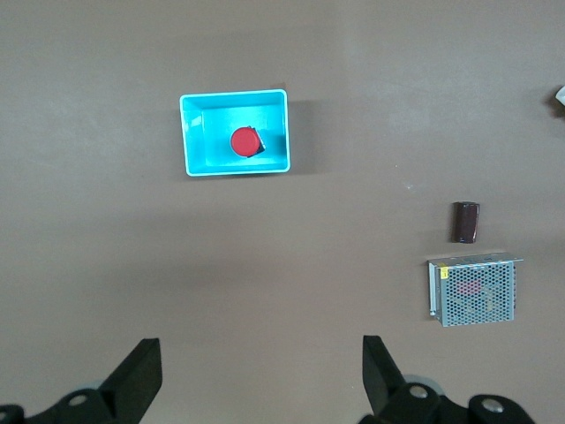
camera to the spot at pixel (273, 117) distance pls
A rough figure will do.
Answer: roughly 52 centimeters
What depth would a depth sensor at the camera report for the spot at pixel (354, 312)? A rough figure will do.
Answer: roughly 57 centimeters
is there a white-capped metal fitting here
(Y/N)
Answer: N
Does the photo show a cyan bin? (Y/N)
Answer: Y
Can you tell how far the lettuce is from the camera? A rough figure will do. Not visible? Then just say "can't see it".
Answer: can't see it
